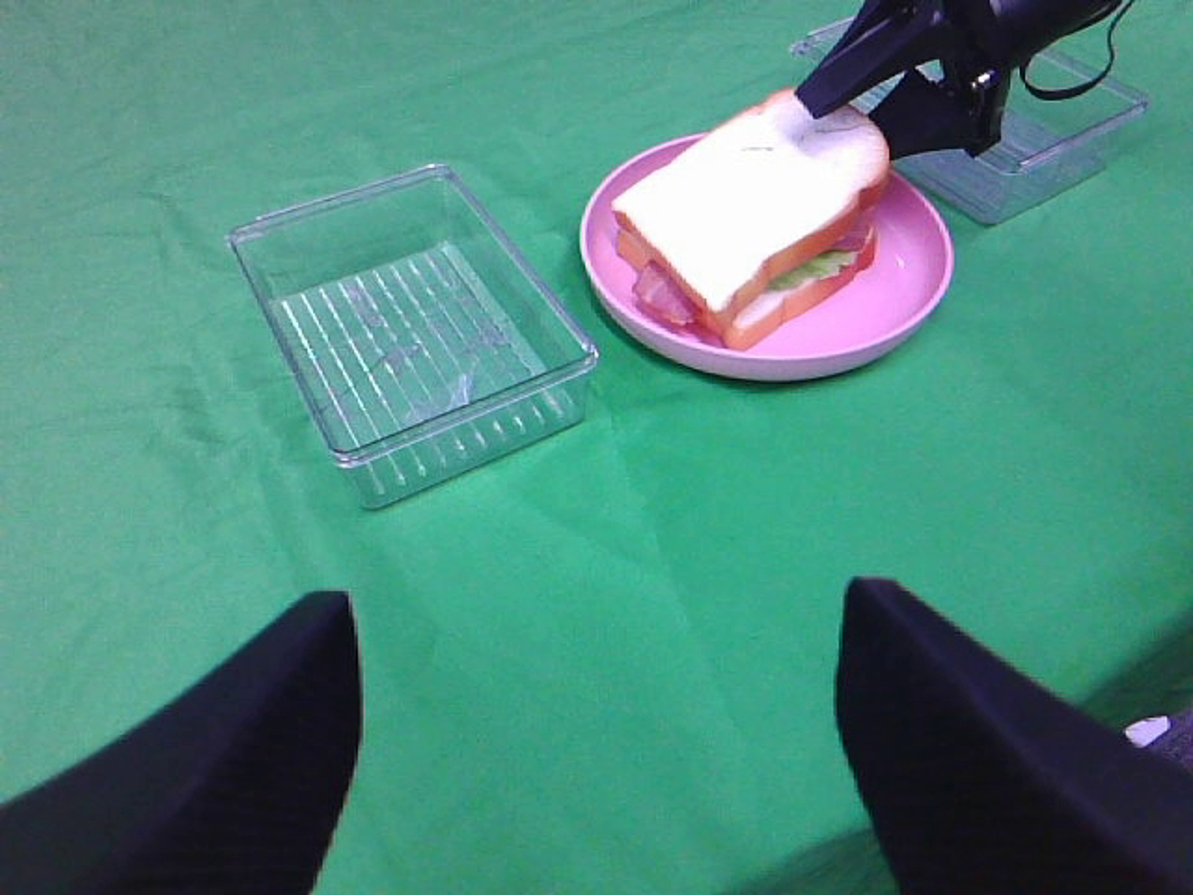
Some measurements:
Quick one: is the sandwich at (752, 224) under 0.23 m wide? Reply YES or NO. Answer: YES.
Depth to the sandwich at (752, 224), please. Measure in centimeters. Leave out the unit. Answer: 49.2
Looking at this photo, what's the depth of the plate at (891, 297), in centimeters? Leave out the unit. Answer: 52.8
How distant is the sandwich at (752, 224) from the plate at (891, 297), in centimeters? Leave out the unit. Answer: 9.9
